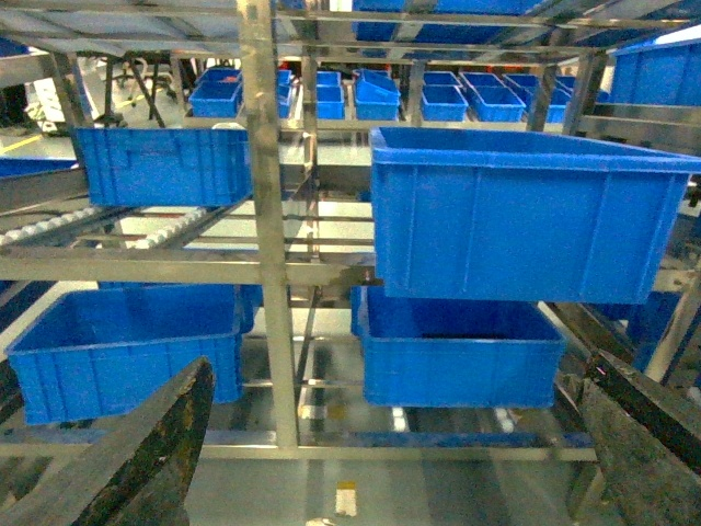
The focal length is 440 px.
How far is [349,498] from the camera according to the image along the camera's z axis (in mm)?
1084

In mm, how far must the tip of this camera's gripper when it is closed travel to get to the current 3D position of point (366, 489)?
1132

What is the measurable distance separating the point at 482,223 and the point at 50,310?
3.060 ft

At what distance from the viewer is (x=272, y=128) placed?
55.3 cm

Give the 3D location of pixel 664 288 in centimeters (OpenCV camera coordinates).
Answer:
(48.2, 2.4, 70.5)

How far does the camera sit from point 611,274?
52.0cm

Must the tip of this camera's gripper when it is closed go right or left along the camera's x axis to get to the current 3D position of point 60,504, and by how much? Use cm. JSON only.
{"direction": "left", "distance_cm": 5.0}

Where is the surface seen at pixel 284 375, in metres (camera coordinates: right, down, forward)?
(-0.139, 0.181, 0.793)

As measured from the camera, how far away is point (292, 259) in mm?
648

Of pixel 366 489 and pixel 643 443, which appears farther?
pixel 366 489

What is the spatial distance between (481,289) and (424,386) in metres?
0.496

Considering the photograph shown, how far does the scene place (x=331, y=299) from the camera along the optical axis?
1.574m

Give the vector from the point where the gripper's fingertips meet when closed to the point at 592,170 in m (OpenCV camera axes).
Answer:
(0.224, -0.128, 0.349)

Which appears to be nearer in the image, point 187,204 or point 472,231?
point 472,231

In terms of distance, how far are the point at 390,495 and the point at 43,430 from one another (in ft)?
2.584

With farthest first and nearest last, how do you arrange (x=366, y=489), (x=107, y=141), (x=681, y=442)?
(x=366, y=489), (x=107, y=141), (x=681, y=442)

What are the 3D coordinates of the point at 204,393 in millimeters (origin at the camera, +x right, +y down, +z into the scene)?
(-34, 26, 94)

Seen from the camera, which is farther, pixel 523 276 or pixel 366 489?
pixel 366 489

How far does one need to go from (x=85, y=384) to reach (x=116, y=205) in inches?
14.35

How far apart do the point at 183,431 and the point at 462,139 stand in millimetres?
882

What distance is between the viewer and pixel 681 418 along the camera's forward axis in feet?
0.244

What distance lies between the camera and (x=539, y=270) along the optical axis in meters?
0.518

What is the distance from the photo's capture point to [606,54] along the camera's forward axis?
1.089 meters

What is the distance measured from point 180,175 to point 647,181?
0.807 metres

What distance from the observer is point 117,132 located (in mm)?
877

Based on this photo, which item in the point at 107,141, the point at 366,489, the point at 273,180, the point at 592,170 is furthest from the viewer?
the point at 366,489

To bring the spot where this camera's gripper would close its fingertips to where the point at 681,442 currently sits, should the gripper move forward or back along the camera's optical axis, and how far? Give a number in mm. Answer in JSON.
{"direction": "back", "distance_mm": 27}
